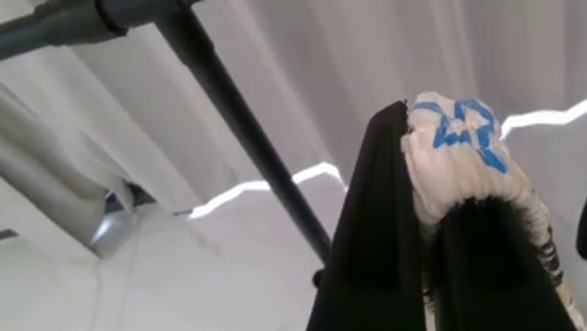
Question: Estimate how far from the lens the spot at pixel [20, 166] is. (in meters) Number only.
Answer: 1.537

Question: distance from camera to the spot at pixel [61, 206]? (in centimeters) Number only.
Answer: 167.9

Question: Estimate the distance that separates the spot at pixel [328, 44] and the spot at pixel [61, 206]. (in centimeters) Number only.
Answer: 94.1

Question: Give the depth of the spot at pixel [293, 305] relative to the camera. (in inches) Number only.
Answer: 57.2

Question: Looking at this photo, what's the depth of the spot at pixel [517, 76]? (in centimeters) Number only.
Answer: 136.3

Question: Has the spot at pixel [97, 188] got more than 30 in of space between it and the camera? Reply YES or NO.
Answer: YES.

